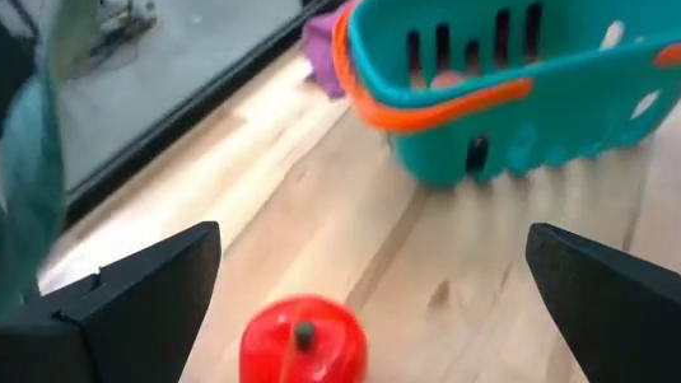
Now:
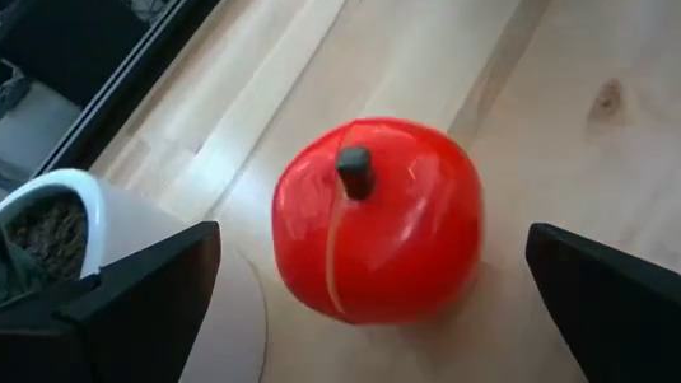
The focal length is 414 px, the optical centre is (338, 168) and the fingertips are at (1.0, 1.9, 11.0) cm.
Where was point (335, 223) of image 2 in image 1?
[286, 362]
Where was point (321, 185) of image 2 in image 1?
[278, 337]
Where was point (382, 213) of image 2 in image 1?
[314, 361]
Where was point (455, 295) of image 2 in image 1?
out of view
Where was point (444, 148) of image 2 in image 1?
[353, 323]
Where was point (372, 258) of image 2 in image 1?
out of view
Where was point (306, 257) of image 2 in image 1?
[266, 378]
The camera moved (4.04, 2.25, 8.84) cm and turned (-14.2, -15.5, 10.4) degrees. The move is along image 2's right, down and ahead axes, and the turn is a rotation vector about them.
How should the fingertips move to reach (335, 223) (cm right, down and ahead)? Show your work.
In image 1: (286, 362)
Lens distortion: small
With the camera's turn undone = (286, 362) rotated by (14.2, 15.5, -10.4) degrees = (423, 245)
Disparity in x = 423 - 335 = 88 px
Pixels from centre = 423 - 338 = 85 px
Depth = (focal length * move right - pixels from centre * move ahead) / disparity = (414 * 4.04 - 85 * 8.84) / 88 = (1672.56 - 751.4) / 88 = 921.16 / 88 = 10.5 cm
Right of the camera = (x - centre x) * depth / focal length = (335 - 338) * 10.5 / 414 = -0.1 cm
Down from the camera = (y - centre y) * depth / focal length = (223 - 168) * 10.5 / 414 = 1.4 cm
Offset = (right, down, depth) - fingertips = (-0.1, 1.4, 10.5) - (1.0, 1.9, 11.0) = (-1.1, -0.5, -0.5) cm
Would the fingertips close on that exact spot? yes
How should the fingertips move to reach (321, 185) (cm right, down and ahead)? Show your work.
In image 1: (278, 337)
Lens distortion: small
With the camera's turn undone = (278, 337) rotated by (14.2, 15.5, -10.4) degrees = (412, 224)
Disparity in x = 412 - 321 = 91 px
Pixels from centre = 412 - 338 = 74 px
Depth = (focal length * move right - pixels from centre * move ahead) / disparity = (414 * 4.04 - 74 * 8.84) / 91 = (1672.56 - 654.16) / 91 = 1018.4 / 91 = 11.2 cm
Right of the camera = (x - centre x) * depth / focal length = (321 - 338) * 11.2 / 414 = -0.5 cm
Down from the camera = (y - centre y) * depth / focal length = (185 - 168) * 11.2 / 414 = 0.5 cm
Offset = (right, down, depth) - fingertips = (-0.5, 0.5, 11.2) - (1.0, 1.9, 11.0) = (-1.5, -1.4, 0.2) cm
Would the fingertips close on that exact spot? maybe
